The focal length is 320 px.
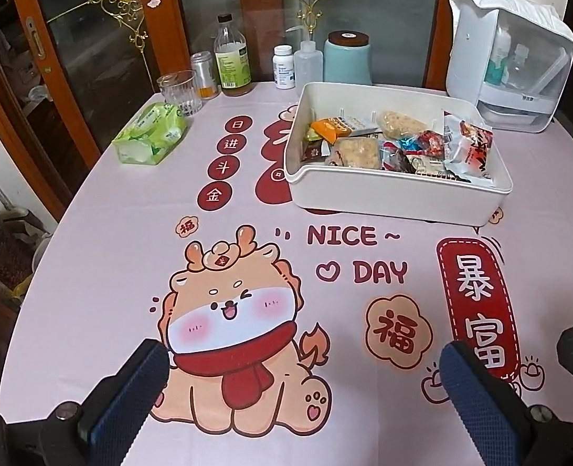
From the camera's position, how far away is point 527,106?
1.669 feet

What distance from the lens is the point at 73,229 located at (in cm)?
49.0

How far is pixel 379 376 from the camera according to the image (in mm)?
314

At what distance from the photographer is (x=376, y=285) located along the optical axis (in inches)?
15.13

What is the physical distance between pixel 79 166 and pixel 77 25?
0.756m

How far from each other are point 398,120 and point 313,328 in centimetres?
39.3

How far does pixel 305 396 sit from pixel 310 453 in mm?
62

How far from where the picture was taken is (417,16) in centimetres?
59.6

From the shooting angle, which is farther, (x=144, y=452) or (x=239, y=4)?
(x=239, y=4)

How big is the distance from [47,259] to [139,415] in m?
0.528

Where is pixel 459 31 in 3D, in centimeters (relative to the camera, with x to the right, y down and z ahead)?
(35.9, -43.6, 51.9)

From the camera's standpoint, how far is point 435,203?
15.83 inches

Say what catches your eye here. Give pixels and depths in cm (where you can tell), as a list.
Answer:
- white dispenser box (507,58): 47.5 cm
- teal canister (348,58): 59.7 cm
- white rectangular tray (386,203): 42.1 cm
- green tissue pack (150,133): 57.2 cm
- glass (179,92)

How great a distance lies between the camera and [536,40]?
1.370ft

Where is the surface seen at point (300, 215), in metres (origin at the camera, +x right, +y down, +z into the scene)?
(0.020, -0.025, 0.463)

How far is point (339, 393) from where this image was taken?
0.307m

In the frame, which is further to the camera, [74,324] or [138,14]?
[138,14]

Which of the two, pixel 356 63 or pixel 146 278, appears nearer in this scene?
pixel 146 278
